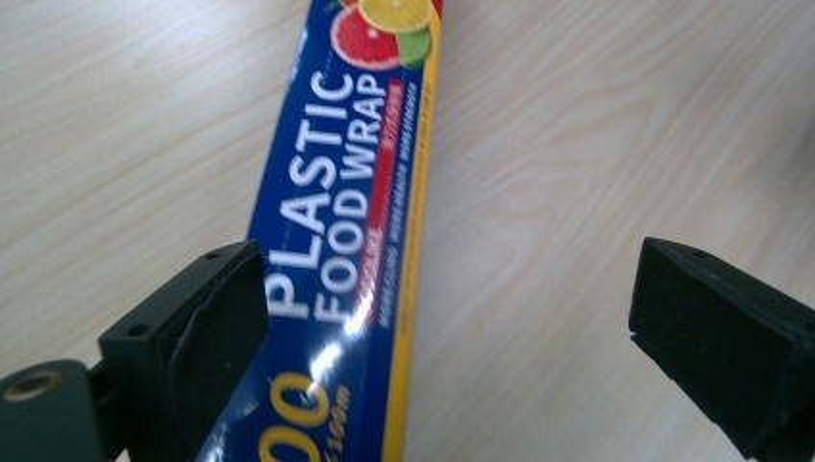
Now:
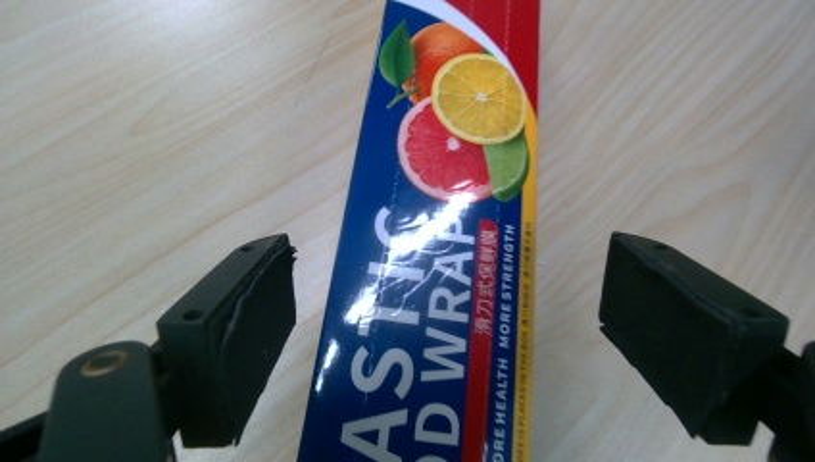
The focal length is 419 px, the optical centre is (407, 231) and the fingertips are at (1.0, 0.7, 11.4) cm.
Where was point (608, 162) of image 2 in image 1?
[528, 85]
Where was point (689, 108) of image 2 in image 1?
[601, 44]
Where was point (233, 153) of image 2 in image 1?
[218, 80]
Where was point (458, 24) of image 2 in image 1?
out of view
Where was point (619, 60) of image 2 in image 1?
[541, 9]
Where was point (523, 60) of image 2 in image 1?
out of view
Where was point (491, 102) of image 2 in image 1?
[403, 7]
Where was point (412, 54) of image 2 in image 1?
out of view
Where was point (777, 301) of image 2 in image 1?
[672, 188]
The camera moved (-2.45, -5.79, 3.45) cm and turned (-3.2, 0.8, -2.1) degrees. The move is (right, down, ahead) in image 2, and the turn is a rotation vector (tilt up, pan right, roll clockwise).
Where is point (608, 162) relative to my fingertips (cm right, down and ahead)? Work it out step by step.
Same point in image 1: (528, 85)
Lens distortion: small
Corrected for the turn = (528, 85) rotated by (3.2, -0.8, 2.1) degrees = (530, 63)
Shift in y = 63 - 162 = -99 px
Pixels from centre = 63 - 231 = -168 px
Depth = (focal length * move down - pixels from centre * move ahead) / shift = (419 * (-5.79) - (-168) * 3.45) / (-99) = (-2426.01 - (-579.6)) / (-99) = -1846.41 / (-99) = 18.7 cm
Right of the camera = (x - centre x) * depth / focal length = (608 - 407) * 18.7 / 419 = 9.0 cm
Down from the camera = (y - centre y) * depth / focal length = (162 - 231) * 18.7 / 419 = -3.1 cm
From the fingertips = (right, down, depth) - fingertips = (9.0, -3.1, 18.7) - (1.0, 0.7, 11.4) = (8.0, -3.8, 7.3) cm
Is that point where the fingertips would close? no
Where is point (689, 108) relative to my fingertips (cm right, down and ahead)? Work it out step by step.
Same point in image 1: (601, 44)
Lens distortion: small
Corrected for the turn = (601, 44) rotated by (3.2, -0.8, 2.1) degrees = (606, 24)
Shift in y = 24 - 108 = -84 px
Pixels from centre = 24 - 231 = -207 px
Depth = (focal length * move down - pixels from centre * move ahead) / shift = (419 * (-5.79) - (-207) * 3.45) / (-84) = (-2426.01 - (-714.15)) / (-84) = -1711.86 / (-84) = 20.4 cm
Right of the camera = (x - centre x) * depth / focal length = (689 - 407) * 20.4 / 419 = 13.7 cm
Down from the camera = (y - centre y) * depth / focal length = (108 - 231) * 20.4 / 419 = -6.0 cm
From the fingertips = (right, down, depth) - fingertips = (13.7, -6.0, 20.4) - (1.0, 0.7, 11.4) = (12.7, -6.7, 9.0) cm
Is that point where the fingertips would close? no
